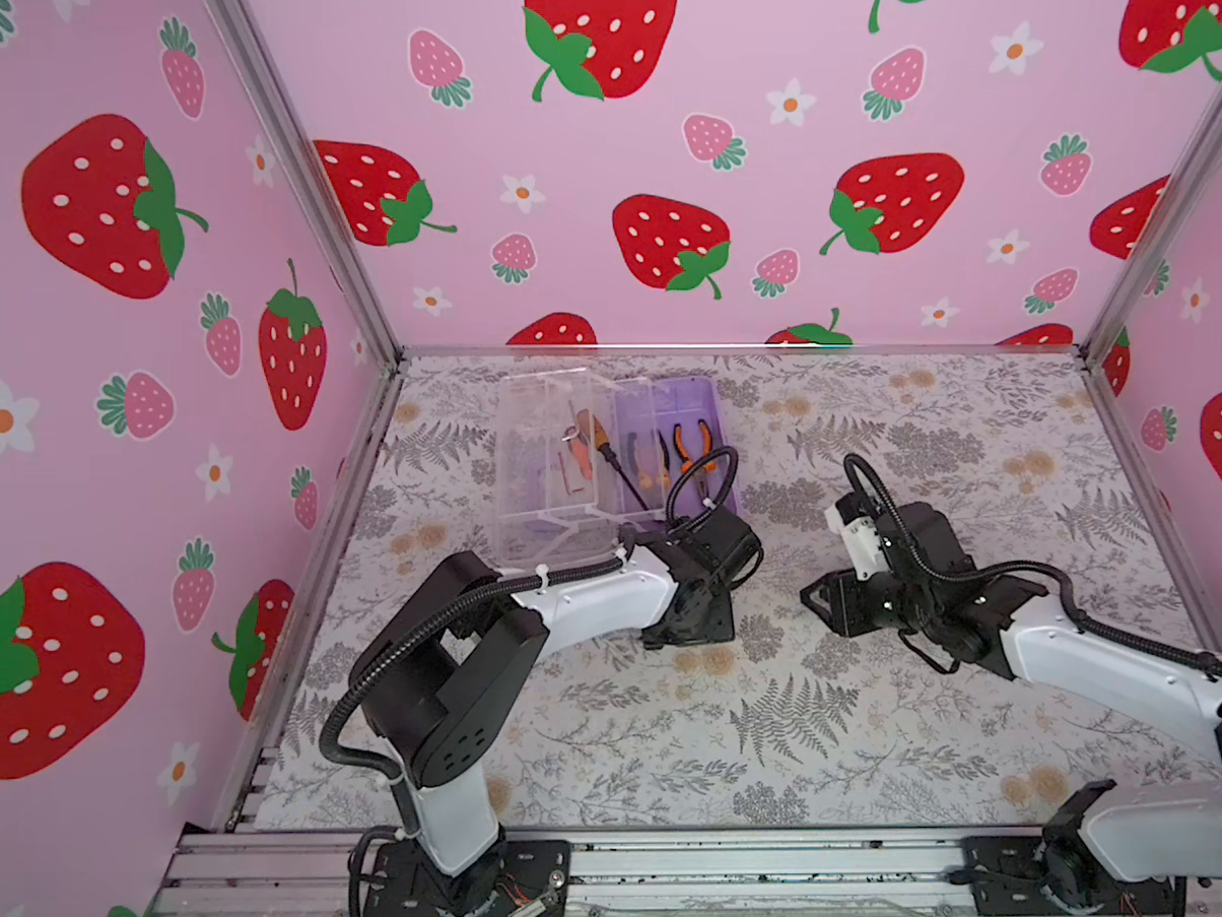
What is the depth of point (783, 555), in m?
1.002
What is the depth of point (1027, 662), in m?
0.604
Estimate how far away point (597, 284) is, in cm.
118.4
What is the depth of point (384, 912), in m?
0.733
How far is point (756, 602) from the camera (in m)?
0.956
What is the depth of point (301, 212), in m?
1.022
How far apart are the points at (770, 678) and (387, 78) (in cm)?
87.9
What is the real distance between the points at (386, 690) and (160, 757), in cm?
49.8
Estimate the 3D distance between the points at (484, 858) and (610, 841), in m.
0.175
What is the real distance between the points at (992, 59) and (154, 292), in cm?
98.0
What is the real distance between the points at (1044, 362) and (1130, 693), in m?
0.812
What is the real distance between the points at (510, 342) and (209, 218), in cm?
50.9
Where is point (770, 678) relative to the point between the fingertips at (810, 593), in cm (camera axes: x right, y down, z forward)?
-4.5, 10.7, 1.7
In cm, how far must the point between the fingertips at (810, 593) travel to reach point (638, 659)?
22.7
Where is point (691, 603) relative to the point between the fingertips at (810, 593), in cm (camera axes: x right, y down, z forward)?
-13.7, -3.2, -18.0
